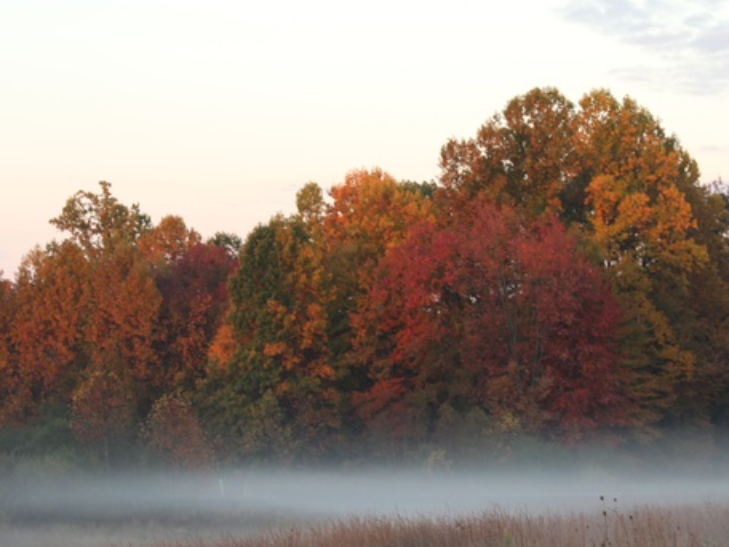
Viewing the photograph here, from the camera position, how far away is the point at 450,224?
78323 millimetres

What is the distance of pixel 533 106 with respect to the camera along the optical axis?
3133 inches

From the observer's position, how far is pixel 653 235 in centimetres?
7416

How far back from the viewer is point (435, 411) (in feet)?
240

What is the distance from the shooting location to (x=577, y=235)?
2831 inches

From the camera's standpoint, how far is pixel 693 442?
7112 cm

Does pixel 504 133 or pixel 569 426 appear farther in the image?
pixel 504 133

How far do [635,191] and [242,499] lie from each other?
24.4 metres

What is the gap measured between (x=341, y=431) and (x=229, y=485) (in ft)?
20.1

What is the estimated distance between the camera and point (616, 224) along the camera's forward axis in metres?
74.0

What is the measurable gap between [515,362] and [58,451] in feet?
76.9

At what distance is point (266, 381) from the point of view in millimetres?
76070

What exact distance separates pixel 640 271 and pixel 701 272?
473cm

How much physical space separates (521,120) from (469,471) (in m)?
21.6

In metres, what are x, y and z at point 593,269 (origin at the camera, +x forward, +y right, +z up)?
(69.83, 9.84, 0.19)

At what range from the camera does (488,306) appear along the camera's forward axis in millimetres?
69528

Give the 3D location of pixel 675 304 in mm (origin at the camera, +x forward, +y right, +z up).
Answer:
(73470, 14111, -1389)

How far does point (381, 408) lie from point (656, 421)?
1249 centimetres

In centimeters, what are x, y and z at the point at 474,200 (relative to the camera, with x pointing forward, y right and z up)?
(7826, 523, 348)
